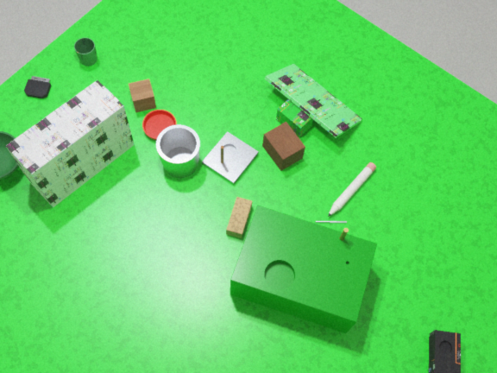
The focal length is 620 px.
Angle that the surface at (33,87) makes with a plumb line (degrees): 89°
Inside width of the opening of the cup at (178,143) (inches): 2.2 inches
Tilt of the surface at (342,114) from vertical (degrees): 63°
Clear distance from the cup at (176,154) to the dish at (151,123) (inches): 0.6 inches
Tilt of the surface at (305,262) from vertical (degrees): 90°
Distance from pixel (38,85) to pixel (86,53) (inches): 3.8 inches
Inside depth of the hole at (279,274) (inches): 0.4 inches
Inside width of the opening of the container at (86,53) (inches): 1.3 inches
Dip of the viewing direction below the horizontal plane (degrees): 65°
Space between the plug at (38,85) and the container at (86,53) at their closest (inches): 2.3 inches
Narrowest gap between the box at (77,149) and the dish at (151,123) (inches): 0.9 inches
